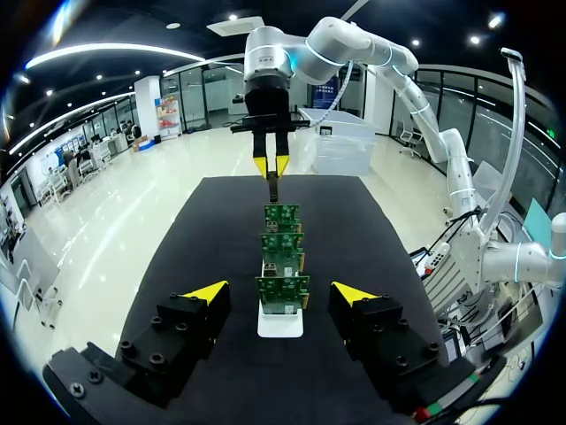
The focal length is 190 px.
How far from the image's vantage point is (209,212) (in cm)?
57.2

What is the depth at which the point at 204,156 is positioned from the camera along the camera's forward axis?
3.29m

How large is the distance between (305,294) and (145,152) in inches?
233.29

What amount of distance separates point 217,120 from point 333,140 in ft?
13.58

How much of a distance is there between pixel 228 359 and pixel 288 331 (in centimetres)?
12.0

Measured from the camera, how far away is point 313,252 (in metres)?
0.44

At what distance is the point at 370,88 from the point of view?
395.7cm

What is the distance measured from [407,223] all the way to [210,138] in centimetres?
471.2

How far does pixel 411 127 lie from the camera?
3540 mm

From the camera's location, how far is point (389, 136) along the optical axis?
4695mm

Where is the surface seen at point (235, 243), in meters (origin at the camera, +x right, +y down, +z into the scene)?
(-0.127, 0.071, 0.467)

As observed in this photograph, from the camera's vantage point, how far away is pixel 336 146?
2.24 m

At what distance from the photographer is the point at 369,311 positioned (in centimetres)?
7.2

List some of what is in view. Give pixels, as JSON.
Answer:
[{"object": "slim optical module", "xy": [274, 187]}]

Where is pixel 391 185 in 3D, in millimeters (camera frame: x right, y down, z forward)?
(1556, -440, 2385)

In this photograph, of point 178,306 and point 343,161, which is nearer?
point 178,306

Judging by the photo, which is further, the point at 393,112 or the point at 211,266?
the point at 393,112

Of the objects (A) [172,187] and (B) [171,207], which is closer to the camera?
(B) [171,207]
